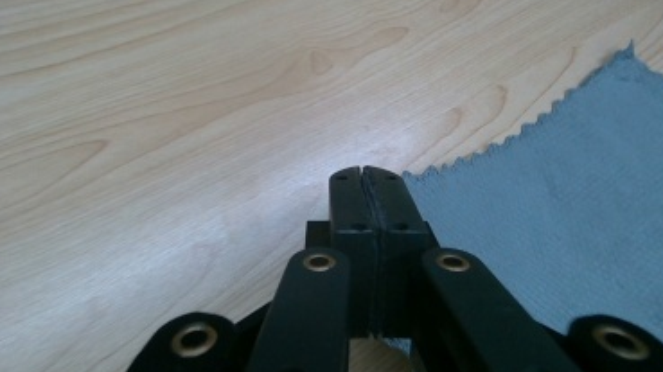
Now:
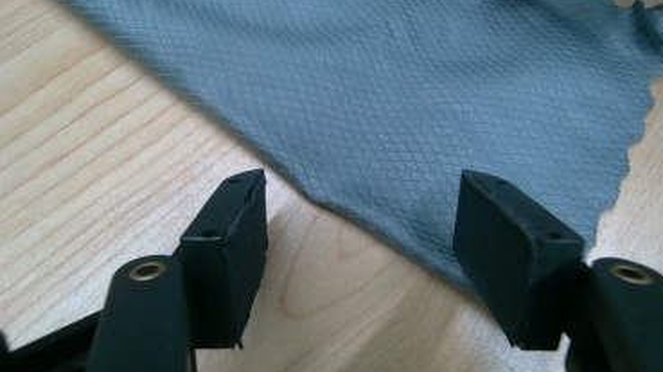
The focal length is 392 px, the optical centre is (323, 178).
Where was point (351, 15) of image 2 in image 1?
out of view
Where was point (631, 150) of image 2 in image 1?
out of view
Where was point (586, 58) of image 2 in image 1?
out of view
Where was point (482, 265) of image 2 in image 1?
on the gripper
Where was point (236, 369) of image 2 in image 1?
out of view
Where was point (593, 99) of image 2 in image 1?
out of view
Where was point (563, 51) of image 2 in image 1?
out of view
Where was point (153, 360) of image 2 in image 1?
on the gripper
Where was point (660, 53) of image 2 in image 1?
out of view
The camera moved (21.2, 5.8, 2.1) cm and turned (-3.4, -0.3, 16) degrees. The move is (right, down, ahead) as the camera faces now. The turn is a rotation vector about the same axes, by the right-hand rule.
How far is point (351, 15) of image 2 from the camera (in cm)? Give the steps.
In image 1: out of view, so can't triangulate
Estimated depth ≈ 14.4 cm
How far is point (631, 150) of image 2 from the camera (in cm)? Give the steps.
In image 1: out of view, so can't triangulate
Estimated depth ≈ 12.2 cm
